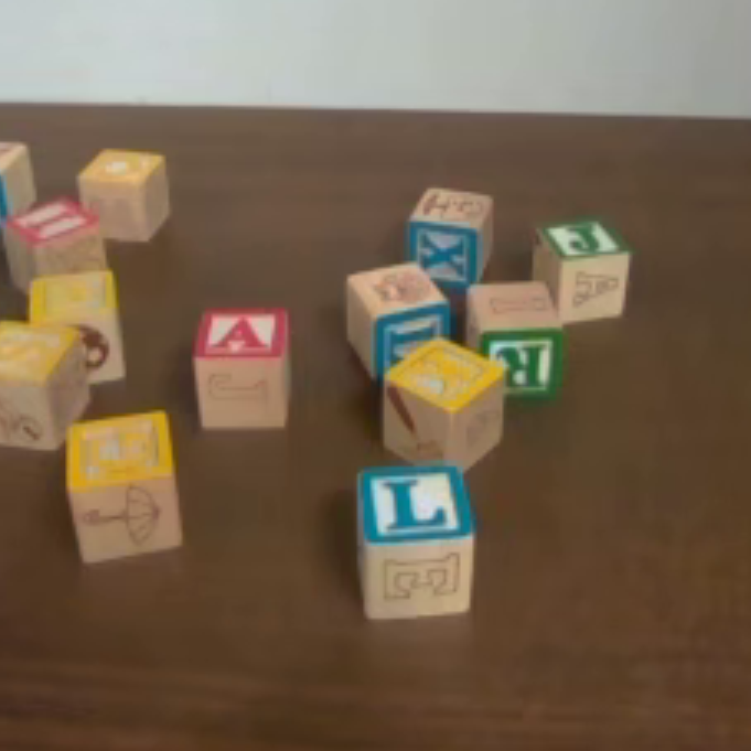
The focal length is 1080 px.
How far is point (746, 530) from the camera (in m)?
0.34
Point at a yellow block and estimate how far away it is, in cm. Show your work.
Pixel: (120, 451)
Opposite edges: (66, 458), (171, 443)
Apparent size = √((171 - 66)² + (458 - 443)²) = 106 px
Physical size ≈ 3.1 cm
Distance from the camera = focal length · physical size / apparent size = 1080 · 3.1 / 106 = 31.6 cm
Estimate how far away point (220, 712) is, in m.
0.28
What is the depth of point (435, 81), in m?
0.63
